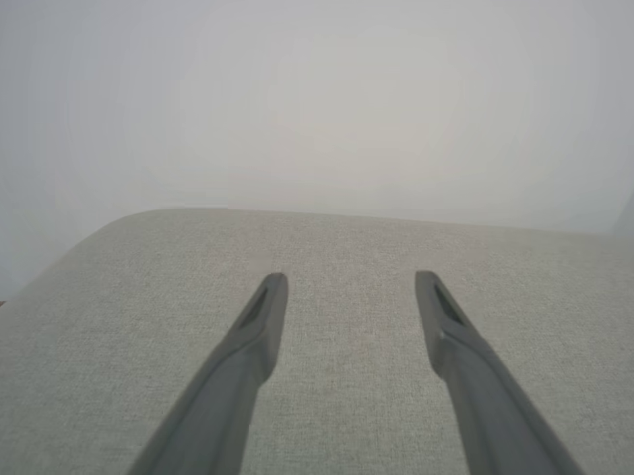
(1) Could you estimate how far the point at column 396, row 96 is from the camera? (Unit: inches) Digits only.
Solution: 22.7
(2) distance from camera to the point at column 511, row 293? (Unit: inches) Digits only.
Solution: 11.1
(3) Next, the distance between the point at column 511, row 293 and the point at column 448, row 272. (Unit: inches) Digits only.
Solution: 2.3
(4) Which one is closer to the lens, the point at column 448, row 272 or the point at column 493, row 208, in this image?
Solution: point at column 448, row 272
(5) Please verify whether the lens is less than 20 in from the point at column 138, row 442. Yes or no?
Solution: Yes.
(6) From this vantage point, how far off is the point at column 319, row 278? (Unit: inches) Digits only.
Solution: 12.2
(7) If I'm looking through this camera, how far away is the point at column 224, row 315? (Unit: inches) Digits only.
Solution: 11.1
